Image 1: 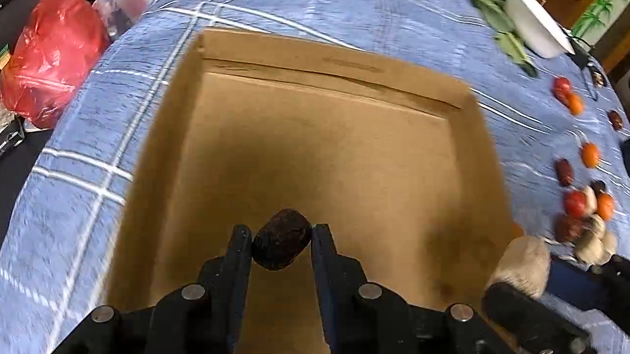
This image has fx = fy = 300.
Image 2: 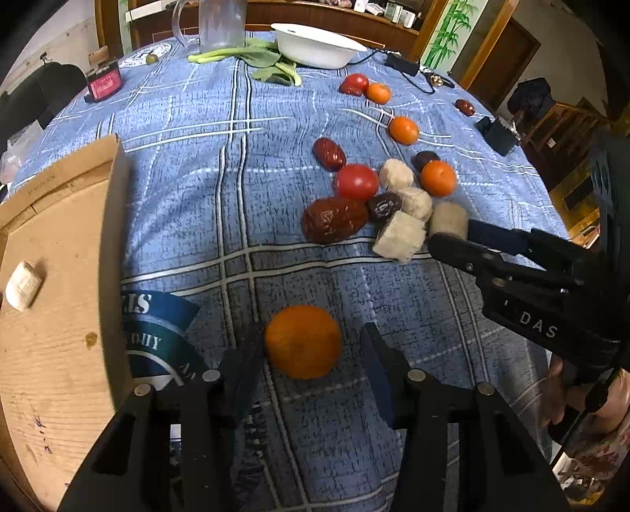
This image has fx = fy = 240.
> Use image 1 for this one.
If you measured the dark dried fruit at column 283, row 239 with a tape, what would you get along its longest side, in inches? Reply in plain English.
I'd say 1.1 in.
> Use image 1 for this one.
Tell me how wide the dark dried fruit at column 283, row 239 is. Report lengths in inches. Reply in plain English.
0.7 in
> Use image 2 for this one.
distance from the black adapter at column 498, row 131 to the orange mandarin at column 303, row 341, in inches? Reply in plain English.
Somewhere around 17.5 in.
